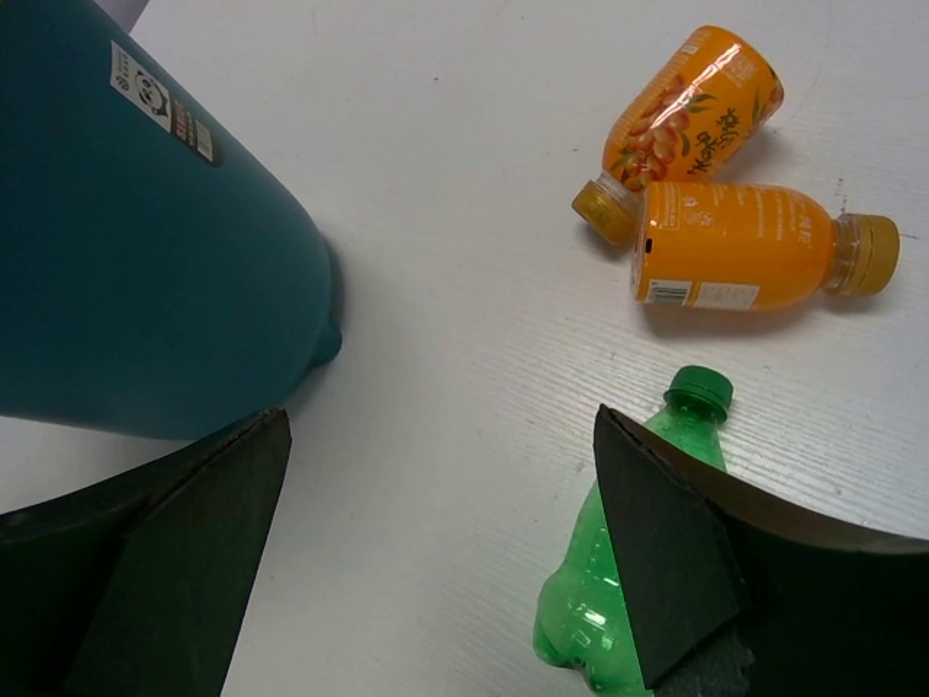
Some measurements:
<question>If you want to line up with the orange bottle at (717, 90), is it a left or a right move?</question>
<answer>right</answer>
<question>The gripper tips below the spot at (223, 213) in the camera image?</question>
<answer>yes</answer>
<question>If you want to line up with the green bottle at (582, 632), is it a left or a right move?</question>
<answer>right</answer>
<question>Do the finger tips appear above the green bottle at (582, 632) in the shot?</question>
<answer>yes</answer>
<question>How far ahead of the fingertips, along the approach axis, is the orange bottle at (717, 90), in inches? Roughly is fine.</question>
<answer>around 8 inches</answer>
